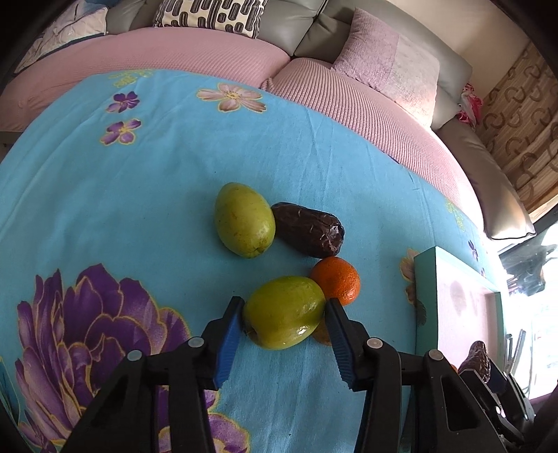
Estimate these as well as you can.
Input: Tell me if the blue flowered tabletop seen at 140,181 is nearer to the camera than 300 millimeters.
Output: yes
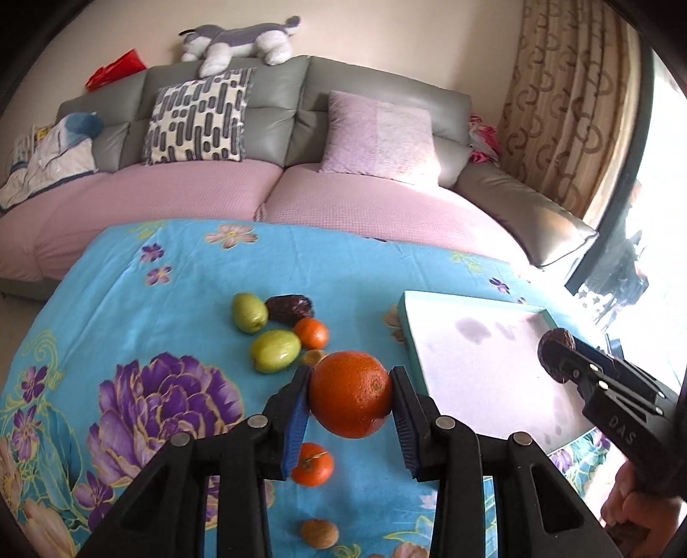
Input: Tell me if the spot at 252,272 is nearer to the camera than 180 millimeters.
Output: no
